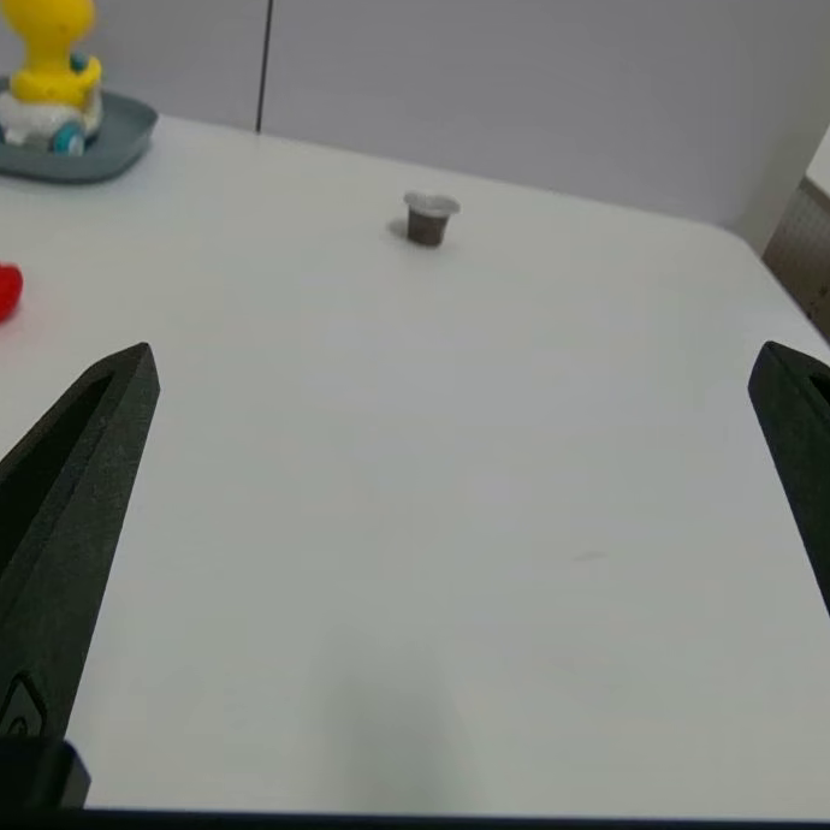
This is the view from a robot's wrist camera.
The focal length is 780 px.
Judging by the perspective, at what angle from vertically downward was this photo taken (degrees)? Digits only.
54
